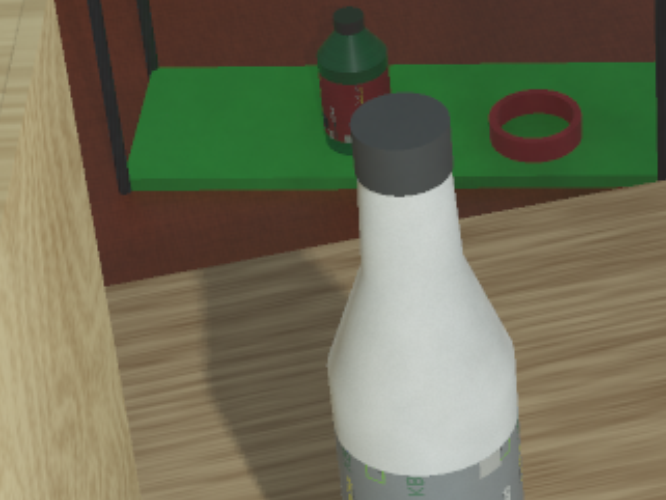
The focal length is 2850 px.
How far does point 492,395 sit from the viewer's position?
35.13 inches

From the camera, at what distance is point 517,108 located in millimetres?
2832

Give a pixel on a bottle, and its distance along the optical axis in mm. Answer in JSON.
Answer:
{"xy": [428, 438], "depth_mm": 890}

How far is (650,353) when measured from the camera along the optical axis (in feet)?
3.666

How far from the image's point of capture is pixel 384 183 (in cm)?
85.0

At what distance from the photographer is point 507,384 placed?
2.949 feet

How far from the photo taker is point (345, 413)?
90.1cm
